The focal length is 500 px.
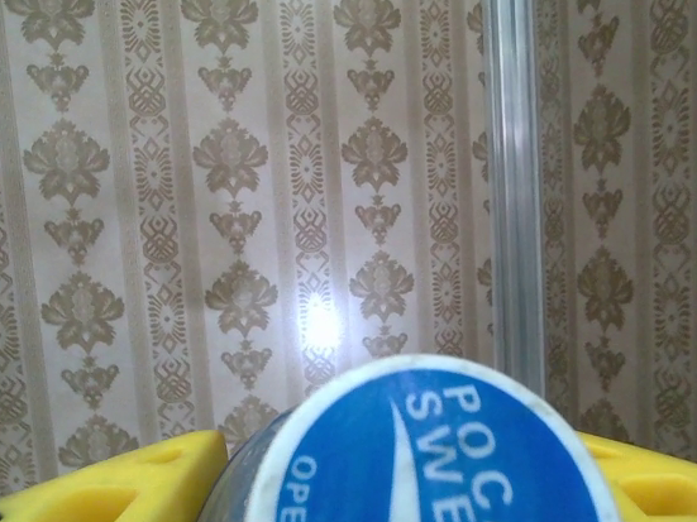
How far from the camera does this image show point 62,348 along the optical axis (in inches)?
18.03

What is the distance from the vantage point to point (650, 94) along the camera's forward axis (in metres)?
0.350

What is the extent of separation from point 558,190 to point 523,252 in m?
0.075

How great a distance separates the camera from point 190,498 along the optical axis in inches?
2.75

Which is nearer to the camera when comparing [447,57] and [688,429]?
[688,429]

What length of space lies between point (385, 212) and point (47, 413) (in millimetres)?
368

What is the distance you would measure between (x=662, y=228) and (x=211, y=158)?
1.268 ft

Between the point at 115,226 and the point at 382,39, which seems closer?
the point at 115,226

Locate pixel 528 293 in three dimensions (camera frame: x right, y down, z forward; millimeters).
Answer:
(188, 34, 507)

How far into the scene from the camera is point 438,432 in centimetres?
5.5

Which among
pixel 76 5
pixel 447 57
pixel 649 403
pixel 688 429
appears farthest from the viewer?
pixel 447 57

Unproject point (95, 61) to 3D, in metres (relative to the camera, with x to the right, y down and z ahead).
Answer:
(-0.224, -0.177, 0.449)

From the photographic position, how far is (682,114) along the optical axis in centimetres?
32.5

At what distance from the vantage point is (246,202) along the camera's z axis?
482 millimetres

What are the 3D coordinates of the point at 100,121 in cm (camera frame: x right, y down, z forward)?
(-22.2, -12.4, 45.3)

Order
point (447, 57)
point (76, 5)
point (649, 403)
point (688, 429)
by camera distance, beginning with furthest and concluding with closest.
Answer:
point (447, 57) > point (76, 5) > point (649, 403) > point (688, 429)

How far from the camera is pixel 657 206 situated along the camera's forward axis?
0.352 metres

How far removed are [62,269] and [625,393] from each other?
0.500 m

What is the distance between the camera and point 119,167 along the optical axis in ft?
1.503

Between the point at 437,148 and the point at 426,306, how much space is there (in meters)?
0.167

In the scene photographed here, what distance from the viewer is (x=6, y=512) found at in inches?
2.60

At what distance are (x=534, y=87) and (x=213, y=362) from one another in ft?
1.375

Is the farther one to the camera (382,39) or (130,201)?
(382,39)
